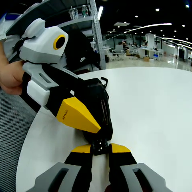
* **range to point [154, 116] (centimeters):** 15.2
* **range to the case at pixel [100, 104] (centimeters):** 12.3
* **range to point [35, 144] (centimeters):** 14.2
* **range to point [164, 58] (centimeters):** 335.8
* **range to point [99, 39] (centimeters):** 79.1
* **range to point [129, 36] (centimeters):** 446.7
